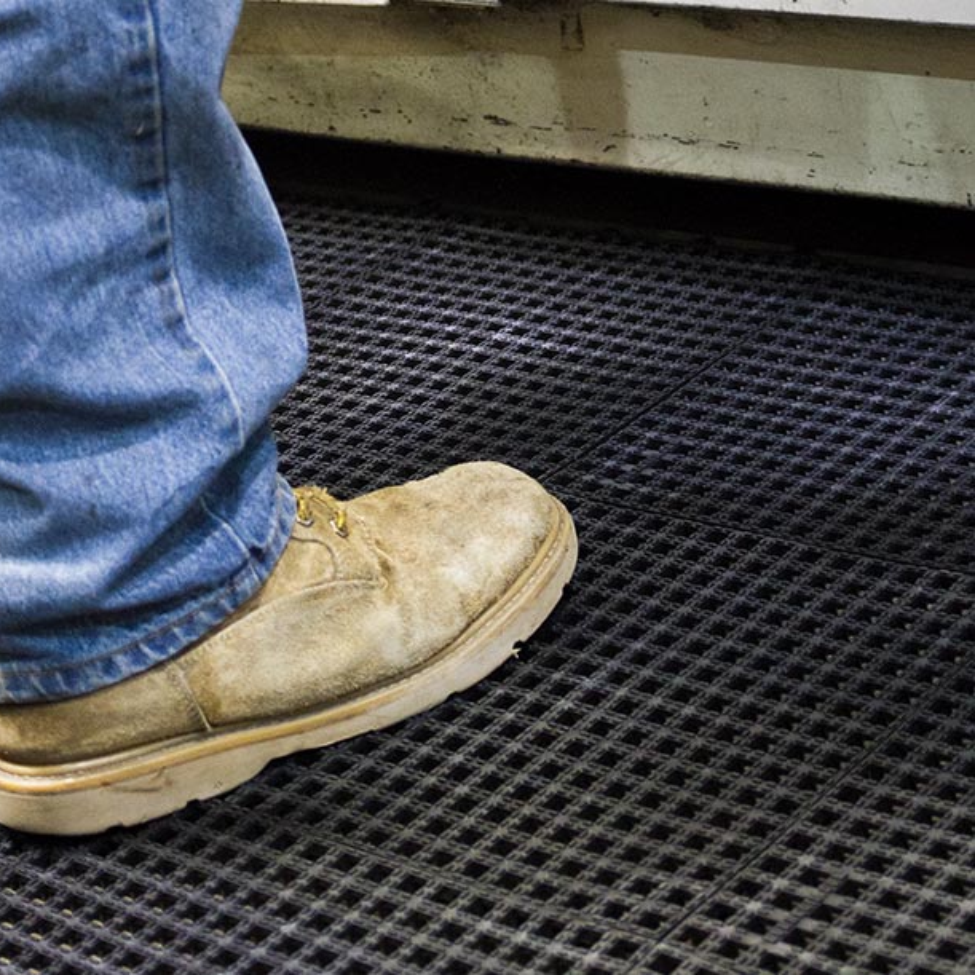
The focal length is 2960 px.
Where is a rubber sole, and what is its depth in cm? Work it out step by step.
Location: (265, 741)
Opposite edges: (2, 822), (572, 573)
Span in the image = sqrt((572 - 2)^2 + (822 - 573)^2) = 622 px
Actual span: about 28.2 cm
Distance from the camera = focal length * actual span / span in the image = 2960 * 28.2 / 622 = 134.2 cm
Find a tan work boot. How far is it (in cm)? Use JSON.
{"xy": [299, 655], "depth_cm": 134.1}
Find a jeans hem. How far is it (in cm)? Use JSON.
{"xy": [144, 643], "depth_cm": 130.3}
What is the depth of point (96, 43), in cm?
116.8
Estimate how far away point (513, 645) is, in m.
1.416
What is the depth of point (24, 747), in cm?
131.1
